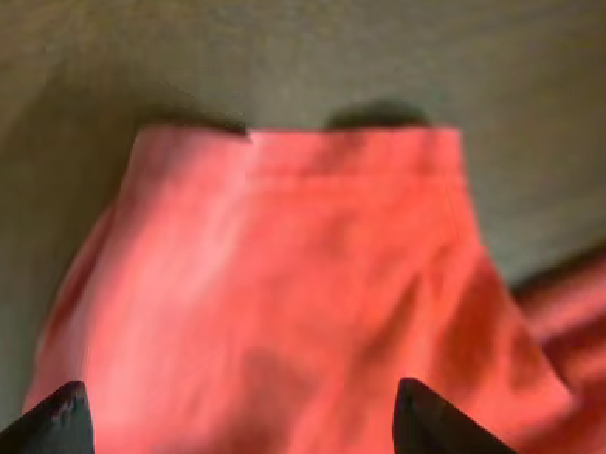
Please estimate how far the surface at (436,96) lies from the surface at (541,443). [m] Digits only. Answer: 0.147
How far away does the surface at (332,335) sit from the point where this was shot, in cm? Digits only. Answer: 18.4
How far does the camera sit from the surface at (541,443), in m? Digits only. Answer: 0.216
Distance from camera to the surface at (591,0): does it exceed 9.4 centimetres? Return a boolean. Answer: true
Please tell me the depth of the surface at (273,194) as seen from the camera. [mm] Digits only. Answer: 163
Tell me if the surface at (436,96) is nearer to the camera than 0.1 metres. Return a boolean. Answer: false
